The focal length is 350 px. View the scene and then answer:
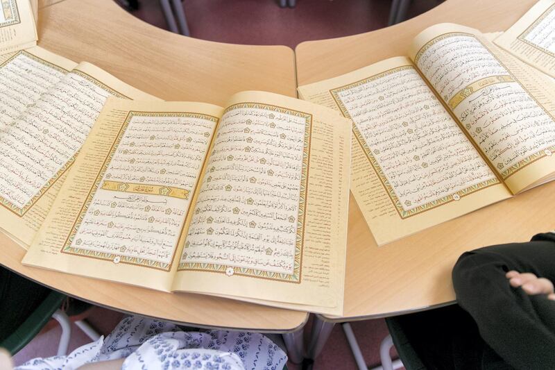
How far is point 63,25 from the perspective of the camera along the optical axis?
0.89 meters

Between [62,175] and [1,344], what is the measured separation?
0.35 meters

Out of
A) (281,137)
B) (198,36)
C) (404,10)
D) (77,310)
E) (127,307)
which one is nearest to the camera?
(127,307)

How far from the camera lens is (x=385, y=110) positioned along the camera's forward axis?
71 centimetres

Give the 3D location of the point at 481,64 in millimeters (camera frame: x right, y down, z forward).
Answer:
(401, -236, 686)

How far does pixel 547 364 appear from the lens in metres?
0.44

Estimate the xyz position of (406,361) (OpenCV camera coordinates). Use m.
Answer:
(0.25, 0.34, 0.66)

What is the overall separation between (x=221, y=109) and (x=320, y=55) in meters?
0.29

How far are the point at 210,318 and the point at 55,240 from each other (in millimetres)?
291

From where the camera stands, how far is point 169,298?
1.74ft

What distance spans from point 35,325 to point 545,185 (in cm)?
101

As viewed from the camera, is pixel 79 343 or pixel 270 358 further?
pixel 79 343

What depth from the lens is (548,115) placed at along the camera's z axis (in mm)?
634

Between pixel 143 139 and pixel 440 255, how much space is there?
1.88 ft

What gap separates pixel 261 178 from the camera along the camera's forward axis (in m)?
0.59

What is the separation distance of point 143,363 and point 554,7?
3.77ft

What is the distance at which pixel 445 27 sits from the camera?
755mm

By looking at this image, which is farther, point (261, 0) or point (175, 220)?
point (261, 0)

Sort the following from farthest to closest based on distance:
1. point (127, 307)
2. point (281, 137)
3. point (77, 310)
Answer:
point (77, 310), point (281, 137), point (127, 307)

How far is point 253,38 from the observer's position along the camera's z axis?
1.92m

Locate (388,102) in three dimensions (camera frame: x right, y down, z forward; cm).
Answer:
(23, -17, 72)

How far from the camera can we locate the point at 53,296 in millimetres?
737

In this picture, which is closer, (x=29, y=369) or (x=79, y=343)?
(x=29, y=369)
